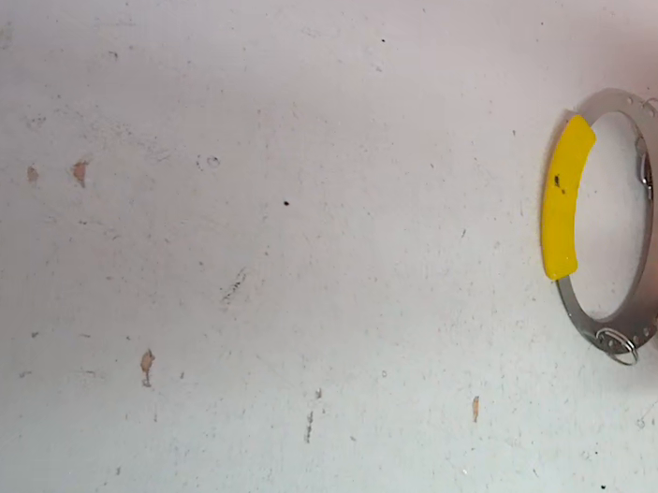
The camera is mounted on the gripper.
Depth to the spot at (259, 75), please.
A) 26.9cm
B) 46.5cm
A) 26.9cm
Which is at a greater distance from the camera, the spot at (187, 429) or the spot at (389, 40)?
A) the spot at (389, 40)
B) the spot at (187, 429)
A) the spot at (389, 40)
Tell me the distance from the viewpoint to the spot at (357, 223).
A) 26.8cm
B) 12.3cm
A) 26.8cm
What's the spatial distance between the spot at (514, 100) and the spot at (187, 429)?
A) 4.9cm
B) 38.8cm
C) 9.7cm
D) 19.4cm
D) 19.4cm
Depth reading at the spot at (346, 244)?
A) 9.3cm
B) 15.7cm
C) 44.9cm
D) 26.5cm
D) 26.5cm
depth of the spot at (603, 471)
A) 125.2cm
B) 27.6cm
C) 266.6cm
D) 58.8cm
B) 27.6cm
